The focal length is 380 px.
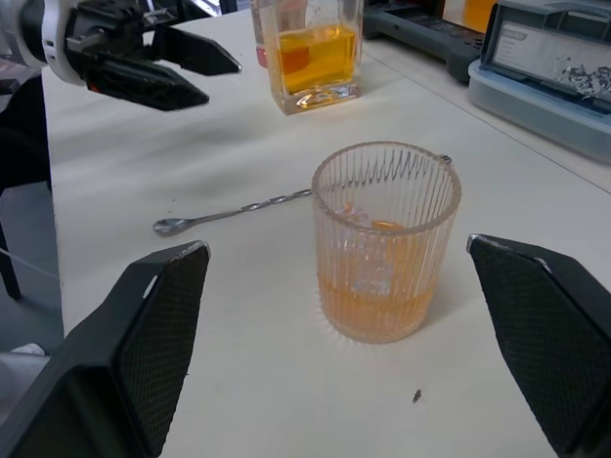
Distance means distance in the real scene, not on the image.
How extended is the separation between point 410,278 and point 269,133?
246mm

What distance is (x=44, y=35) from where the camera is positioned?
0.829 ft

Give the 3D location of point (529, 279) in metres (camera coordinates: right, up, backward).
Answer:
(0.046, -0.010, -0.078)

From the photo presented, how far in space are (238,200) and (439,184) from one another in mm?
170

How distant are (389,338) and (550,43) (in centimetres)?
29.2

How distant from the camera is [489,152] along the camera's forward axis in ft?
1.109

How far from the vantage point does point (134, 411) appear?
0.203 feet

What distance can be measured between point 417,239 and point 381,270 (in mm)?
23

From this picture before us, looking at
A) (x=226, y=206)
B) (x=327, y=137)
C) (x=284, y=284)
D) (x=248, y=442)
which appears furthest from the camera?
(x=327, y=137)

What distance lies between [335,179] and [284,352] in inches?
3.98

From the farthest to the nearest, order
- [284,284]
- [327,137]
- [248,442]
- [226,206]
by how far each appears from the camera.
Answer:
[327,137] > [226,206] > [284,284] > [248,442]

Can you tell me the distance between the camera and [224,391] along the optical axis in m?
0.202

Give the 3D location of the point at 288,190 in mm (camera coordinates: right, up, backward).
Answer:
(-14, 31, -314)

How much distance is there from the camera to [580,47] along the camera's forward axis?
0.306 metres

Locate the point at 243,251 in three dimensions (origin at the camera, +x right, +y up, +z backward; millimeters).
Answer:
(-44, -16, -270)

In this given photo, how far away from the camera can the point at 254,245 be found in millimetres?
273

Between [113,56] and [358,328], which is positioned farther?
[113,56]

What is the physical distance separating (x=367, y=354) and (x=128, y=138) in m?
0.315

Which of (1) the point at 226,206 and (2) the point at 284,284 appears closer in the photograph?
(2) the point at 284,284

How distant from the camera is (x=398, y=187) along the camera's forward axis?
0.686 feet

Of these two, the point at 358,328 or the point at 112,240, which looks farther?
the point at 112,240

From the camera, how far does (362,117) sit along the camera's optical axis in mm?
392

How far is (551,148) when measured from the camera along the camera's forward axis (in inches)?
13.16
